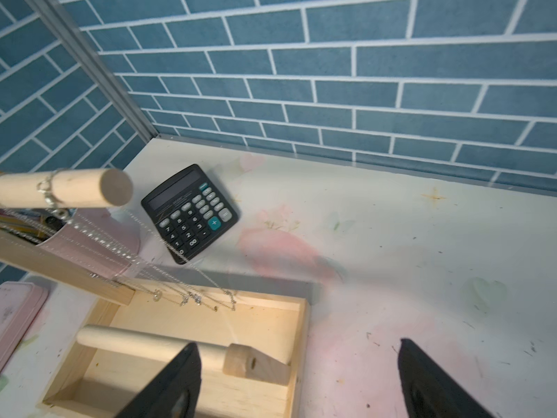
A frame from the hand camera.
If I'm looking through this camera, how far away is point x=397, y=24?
10.4 inches.
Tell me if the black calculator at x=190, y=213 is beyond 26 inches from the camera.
Nope.
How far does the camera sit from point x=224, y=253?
15.1 inches.
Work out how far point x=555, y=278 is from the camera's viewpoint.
9.9 inches.
